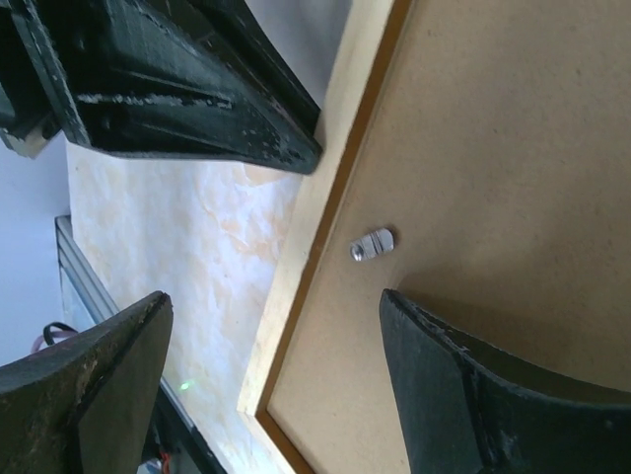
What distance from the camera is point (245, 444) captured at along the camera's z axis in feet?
0.92

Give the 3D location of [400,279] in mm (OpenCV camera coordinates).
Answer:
(29, 15, 148)

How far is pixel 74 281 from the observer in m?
0.53

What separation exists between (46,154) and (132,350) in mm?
489

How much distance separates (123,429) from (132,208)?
270 mm

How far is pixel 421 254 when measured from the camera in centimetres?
14.1

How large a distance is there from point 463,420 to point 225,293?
194mm

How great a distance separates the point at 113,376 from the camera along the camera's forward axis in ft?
0.31

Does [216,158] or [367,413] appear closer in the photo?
[216,158]

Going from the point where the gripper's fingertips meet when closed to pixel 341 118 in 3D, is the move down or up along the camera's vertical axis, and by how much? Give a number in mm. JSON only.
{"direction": "up", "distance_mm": 60}

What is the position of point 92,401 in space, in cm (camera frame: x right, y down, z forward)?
(-4.5, 3.3, 8.2)

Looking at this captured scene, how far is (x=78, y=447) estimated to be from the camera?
3.03 inches

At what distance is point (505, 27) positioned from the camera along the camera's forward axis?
10.9cm

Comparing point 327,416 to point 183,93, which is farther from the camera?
point 327,416

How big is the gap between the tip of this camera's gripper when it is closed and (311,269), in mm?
31

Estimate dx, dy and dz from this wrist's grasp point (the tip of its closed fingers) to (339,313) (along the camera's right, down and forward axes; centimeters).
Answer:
(2.3, 0.9, 2.6)

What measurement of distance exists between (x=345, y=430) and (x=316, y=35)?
0.16 meters

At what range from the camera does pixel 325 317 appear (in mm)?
180

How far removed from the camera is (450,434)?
0.09m

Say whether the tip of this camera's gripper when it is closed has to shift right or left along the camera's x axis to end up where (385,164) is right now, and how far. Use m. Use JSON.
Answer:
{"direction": "right", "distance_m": 0.037}

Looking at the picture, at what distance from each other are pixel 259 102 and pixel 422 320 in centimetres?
7.7

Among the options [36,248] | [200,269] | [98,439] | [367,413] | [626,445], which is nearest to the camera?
[626,445]

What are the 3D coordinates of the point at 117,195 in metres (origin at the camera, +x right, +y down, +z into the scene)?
(-0.171, -0.036, 0.357)

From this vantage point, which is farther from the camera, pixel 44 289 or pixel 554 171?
pixel 44 289

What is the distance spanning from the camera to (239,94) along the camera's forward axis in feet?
0.41

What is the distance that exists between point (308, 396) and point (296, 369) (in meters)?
0.01

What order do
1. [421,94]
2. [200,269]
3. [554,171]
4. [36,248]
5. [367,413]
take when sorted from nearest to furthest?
[554,171]
[421,94]
[367,413]
[200,269]
[36,248]
